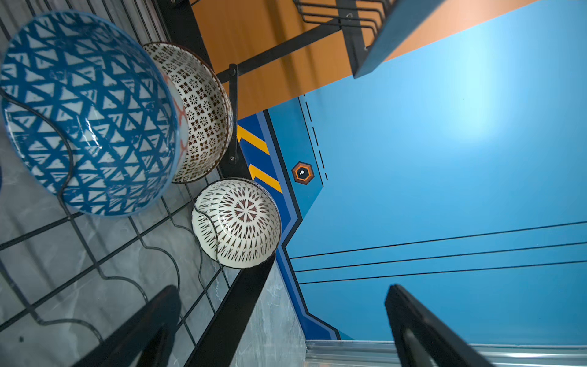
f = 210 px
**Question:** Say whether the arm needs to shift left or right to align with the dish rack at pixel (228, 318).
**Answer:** Should be left.

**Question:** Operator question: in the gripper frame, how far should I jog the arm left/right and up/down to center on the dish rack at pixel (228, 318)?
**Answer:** It's 0.070 m left and 0.155 m down in the gripper's frame.

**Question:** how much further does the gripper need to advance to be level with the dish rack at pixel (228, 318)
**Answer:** 0.085 m forward.

